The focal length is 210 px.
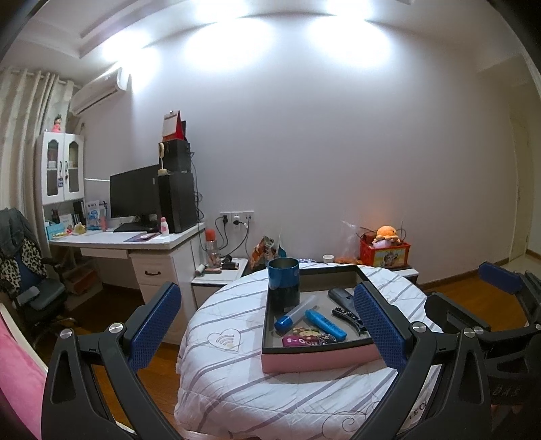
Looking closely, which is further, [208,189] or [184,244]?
[208,189]

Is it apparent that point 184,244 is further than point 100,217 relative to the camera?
No

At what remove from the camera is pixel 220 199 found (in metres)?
1.398

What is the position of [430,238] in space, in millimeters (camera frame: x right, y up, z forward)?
(1343, -127, 1295)

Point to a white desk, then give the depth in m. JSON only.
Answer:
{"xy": [107, 238], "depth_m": 1.069}

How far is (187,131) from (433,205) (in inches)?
77.75

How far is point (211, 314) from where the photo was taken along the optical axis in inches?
15.87

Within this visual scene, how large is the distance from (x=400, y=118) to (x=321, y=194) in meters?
0.885

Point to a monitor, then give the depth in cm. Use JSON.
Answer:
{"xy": [135, 197], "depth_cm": 128.3}

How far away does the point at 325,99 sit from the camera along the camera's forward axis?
1211mm

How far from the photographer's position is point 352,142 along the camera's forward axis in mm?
1248

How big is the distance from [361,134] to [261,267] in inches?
44.52

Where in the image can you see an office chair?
(30, 291)

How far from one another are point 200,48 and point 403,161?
182.3 cm

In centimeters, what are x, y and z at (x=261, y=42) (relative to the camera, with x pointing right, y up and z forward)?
(-2.3, 137.8, 115.9)

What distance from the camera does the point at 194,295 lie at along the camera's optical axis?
3.736 feet

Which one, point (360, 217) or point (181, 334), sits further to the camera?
point (360, 217)

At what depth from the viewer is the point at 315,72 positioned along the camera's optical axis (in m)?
1.177

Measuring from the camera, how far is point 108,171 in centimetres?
144.0

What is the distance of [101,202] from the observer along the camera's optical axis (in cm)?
148.9
